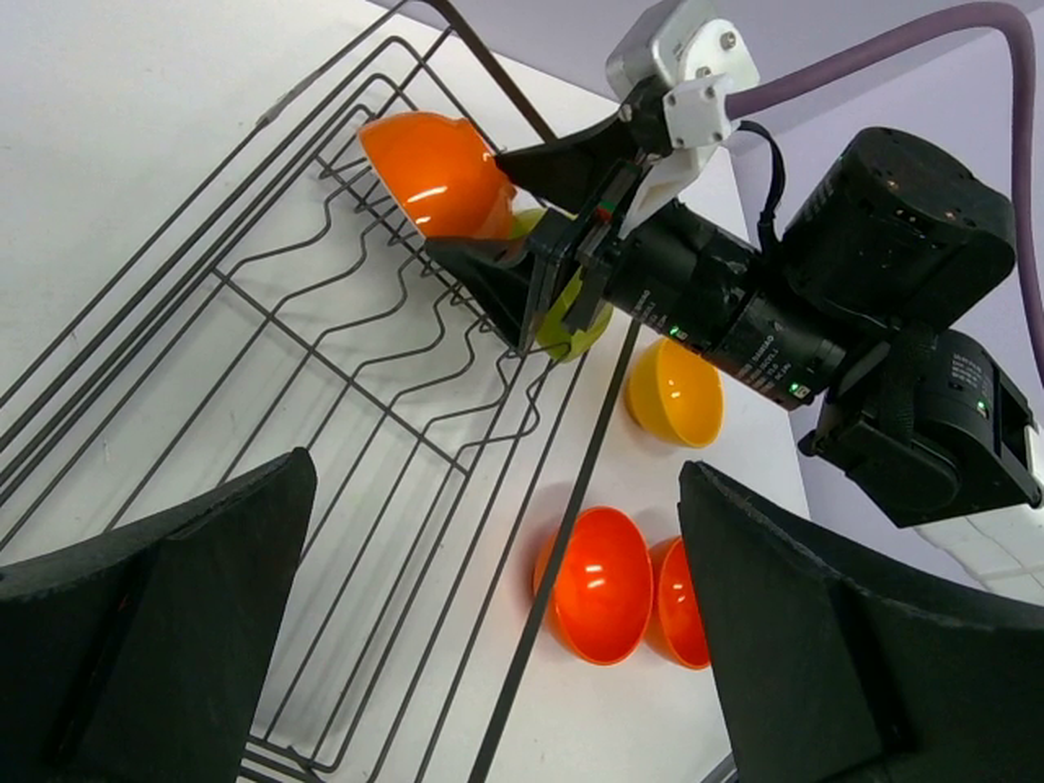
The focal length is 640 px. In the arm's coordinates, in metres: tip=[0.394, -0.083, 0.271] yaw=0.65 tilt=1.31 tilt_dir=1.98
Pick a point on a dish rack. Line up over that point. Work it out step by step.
Dish rack: pixel (281, 318)
Spot straight below the gripper: (176, 543)
Gap right in the image ≈ 0.034 m
Gap up in the image ≈ 0.139 m
Image right, in the arm's axes = (cos(yaw), sin(yaw)) = (cos(0.65), sin(0.65)) = (0.796, 0.605)
Image up, in the arm's axes = (-sin(yaw), cos(yaw)) = (-0.605, 0.796)
Move = gap right * image right + gap up * image up = 0.034 * (0.796, 0.605) + 0.139 * (-0.605, 0.796) = (-0.057, 0.131) m
Goal = tip + move = (0.394, -0.083) + (-0.057, 0.131) = (0.337, 0.048) m
Distance to move = sqrt((-0.057)^2 + 0.131^2) = 0.143 m
Already lined up (within 0.02 m)? 0.143 >= 0.02, so no
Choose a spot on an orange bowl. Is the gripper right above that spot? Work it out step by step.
Orange bowl: pixel (433, 162)
Spot straight below the gripper: (176, 543)
Gap right in the image ≈ 0.061 m
Gap up in the image ≈ 0.200 m
Image right, in the arm's axes = (cos(yaw), sin(yaw)) = (cos(0.65), sin(0.65)) = (0.796, 0.605)
Image up, in the arm's axes = (-sin(yaw), cos(yaw)) = (-0.605, 0.796)
Move = gap right * image right + gap up * image up = 0.061 * (0.796, 0.605) + 0.200 * (-0.605, 0.796) = (-0.072, 0.196) m
Goal = tip + move = (0.394, -0.083) + (-0.072, 0.196) = (0.322, 0.113) m
Distance to move = sqrt((-0.072)^2 + 0.196^2) = 0.209 m
Lined up (within 0.02 m)? 0.209 >= 0.02, so no
